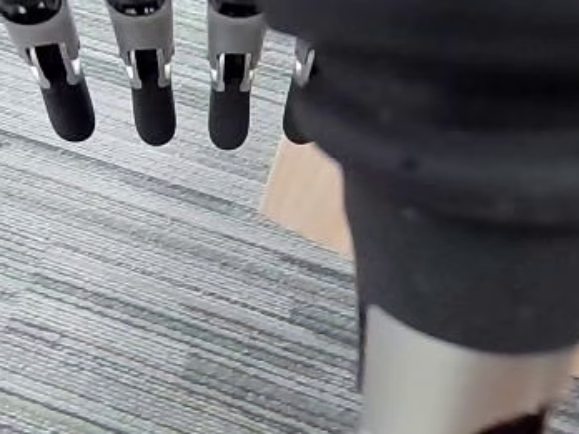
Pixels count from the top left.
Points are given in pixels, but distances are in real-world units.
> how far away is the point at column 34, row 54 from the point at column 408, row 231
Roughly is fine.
12 centimetres
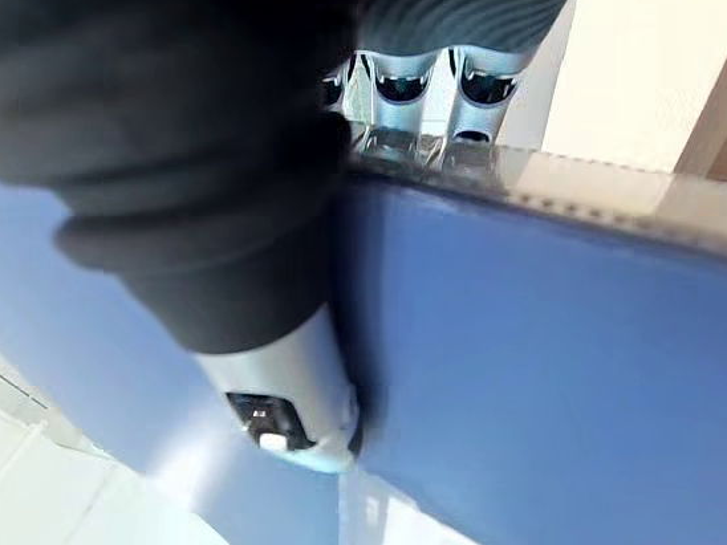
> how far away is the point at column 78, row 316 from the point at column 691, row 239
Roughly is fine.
18 centimetres
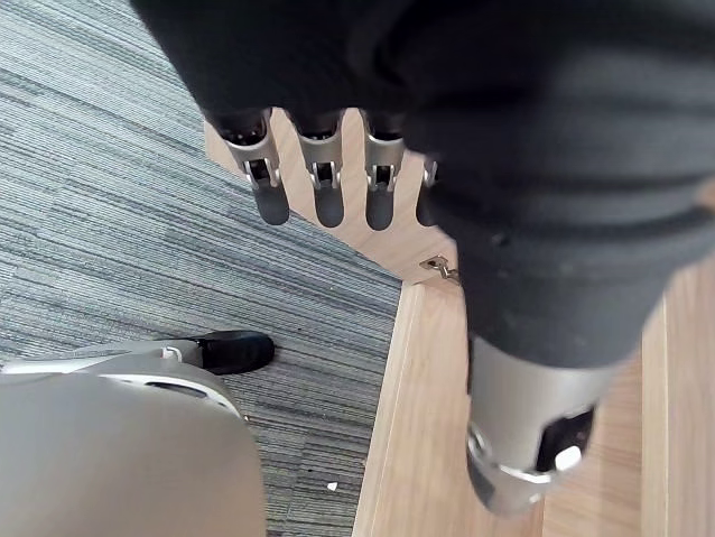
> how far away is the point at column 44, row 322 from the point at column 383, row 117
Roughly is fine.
59 centimetres
